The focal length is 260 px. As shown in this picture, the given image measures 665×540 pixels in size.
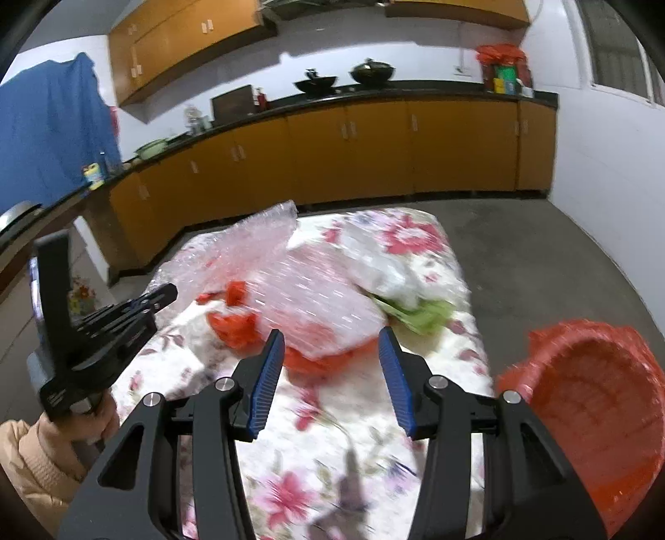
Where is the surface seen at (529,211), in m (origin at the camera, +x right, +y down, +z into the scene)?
(1.376, -0.408, 1.360)

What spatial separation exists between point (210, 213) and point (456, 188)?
1866 millimetres

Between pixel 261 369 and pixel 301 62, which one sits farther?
pixel 301 62

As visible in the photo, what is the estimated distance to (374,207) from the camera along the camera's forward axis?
170.4 cm

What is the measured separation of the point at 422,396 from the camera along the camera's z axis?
0.236ft

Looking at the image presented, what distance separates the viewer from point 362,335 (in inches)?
7.22

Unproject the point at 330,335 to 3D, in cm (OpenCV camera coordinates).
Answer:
(-0.1, 4.7, 17.8)

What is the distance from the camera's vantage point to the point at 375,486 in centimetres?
14.0

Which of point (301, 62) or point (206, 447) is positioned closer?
point (206, 447)

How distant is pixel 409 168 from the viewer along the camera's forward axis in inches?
59.49

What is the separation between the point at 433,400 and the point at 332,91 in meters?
1.908

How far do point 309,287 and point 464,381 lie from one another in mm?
163

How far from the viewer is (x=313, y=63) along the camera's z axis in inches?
60.87

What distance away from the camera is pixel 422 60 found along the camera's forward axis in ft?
4.656

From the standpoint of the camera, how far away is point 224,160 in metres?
1.587

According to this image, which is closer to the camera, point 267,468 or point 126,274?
point 267,468

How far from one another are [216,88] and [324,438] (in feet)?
8.308
